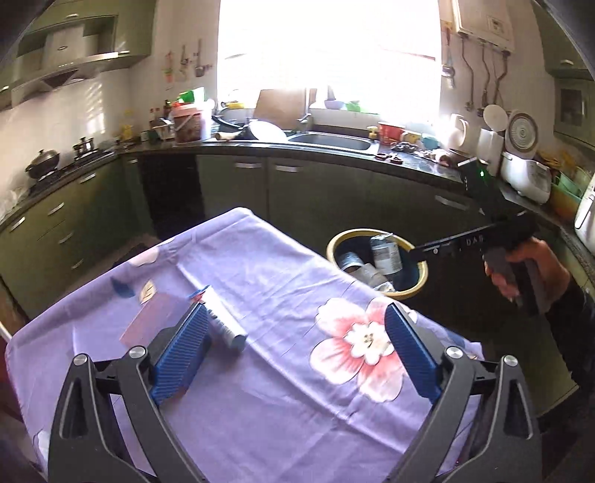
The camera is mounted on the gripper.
I wonder if point (319, 195) is further away from the camera than point (213, 398). Reply YES or NO.
YES
Tell me the distance between point (443, 99) and point (297, 427).
My estimate is 1.400 m.
which one closer to camera, point (443, 99) or point (297, 427)?
Point (297, 427) is nearer.
